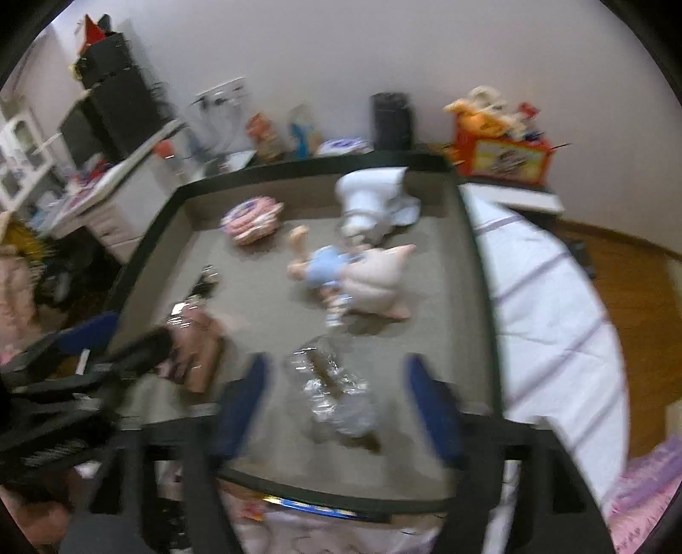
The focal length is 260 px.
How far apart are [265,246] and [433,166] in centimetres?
16.4

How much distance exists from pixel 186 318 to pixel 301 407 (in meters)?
0.09

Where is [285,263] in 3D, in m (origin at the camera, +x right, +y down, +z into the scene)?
(-0.042, -0.024, 0.217)

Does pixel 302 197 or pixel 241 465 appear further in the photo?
pixel 302 197

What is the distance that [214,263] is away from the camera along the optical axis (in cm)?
23.5

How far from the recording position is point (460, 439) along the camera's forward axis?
0.06 m

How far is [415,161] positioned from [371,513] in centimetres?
23.2

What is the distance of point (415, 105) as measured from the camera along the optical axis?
2.451 ft

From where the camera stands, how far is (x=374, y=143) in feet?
2.81

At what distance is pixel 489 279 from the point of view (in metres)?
0.11

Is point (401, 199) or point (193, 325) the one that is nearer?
point (193, 325)

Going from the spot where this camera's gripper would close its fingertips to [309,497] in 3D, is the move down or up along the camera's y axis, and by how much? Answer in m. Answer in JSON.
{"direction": "down", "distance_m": 0.044}

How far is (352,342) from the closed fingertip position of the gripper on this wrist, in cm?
4.1

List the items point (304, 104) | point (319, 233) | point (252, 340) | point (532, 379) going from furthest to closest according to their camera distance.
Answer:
point (304, 104) → point (319, 233) → point (252, 340) → point (532, 379)

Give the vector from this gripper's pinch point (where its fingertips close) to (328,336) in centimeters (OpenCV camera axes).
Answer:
(-0.6, -0.7, 4.5)

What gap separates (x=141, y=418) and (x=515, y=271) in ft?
1.08

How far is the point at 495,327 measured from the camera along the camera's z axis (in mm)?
103

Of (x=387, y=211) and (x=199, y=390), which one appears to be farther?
(x=387, y=211)

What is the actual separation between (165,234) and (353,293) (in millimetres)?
212

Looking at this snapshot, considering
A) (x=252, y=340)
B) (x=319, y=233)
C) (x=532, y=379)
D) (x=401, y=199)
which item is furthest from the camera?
(x=319, y=233)

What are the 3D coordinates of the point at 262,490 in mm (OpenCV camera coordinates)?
(-31, 82, 83)

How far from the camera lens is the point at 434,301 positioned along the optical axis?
0.17 metres

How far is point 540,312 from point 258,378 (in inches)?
7.47

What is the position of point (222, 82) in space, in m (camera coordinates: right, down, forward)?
(-0.456, -0.841, 0.727)

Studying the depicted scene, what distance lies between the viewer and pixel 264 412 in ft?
0.50

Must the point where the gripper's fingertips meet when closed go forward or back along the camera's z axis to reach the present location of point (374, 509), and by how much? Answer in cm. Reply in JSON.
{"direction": "back", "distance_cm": 5.6}

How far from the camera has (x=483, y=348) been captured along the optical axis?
0.375ft
